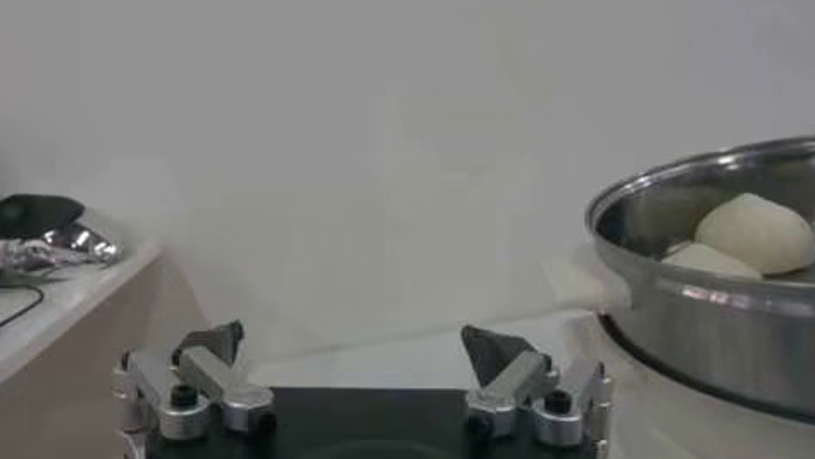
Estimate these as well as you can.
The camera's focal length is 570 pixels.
What gripper opening do I need for the handle near x=584, y=285?
1.6 in.
